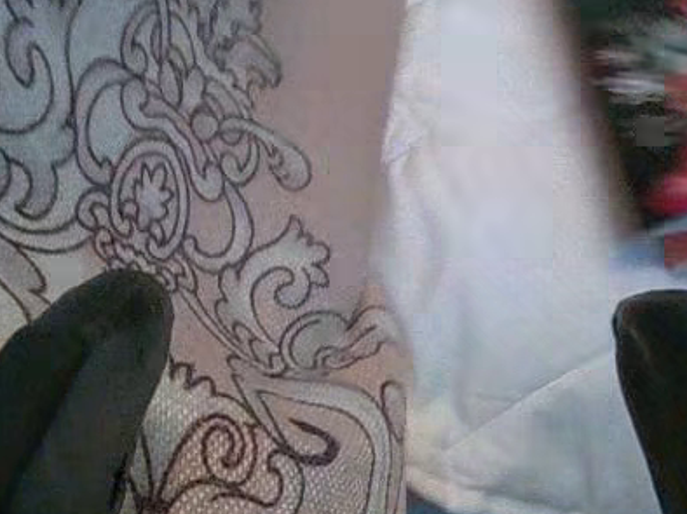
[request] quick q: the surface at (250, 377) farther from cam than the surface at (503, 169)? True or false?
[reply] False.
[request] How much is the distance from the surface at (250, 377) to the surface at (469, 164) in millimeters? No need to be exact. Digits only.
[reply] 150
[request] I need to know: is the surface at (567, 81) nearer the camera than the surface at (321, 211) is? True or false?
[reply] False.
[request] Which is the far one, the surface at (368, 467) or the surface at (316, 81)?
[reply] surface at (316, 81)
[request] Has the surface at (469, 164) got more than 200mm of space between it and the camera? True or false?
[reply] True.
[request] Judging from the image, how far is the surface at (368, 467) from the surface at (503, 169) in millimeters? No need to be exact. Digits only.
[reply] 145
